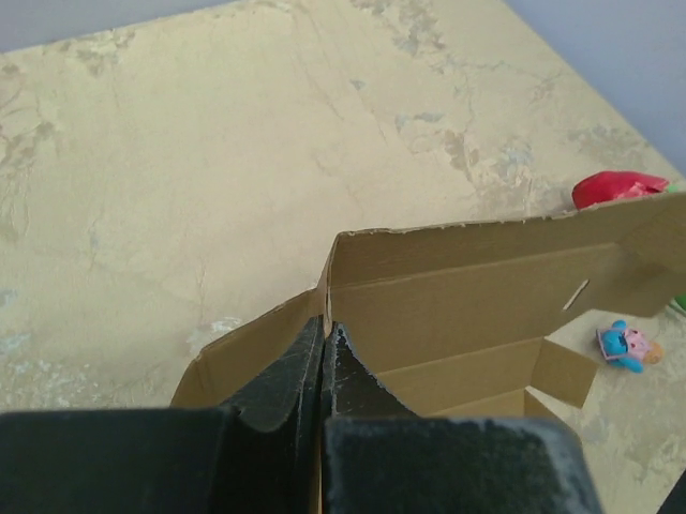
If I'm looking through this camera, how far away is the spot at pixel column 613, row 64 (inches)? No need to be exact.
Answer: Around 24 in.
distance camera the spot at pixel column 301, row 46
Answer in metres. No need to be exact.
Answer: Around 0.50 m.
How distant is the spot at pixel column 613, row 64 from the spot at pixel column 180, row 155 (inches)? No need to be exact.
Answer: Around 25 in.
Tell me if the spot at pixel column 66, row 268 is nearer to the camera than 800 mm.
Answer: Yes.
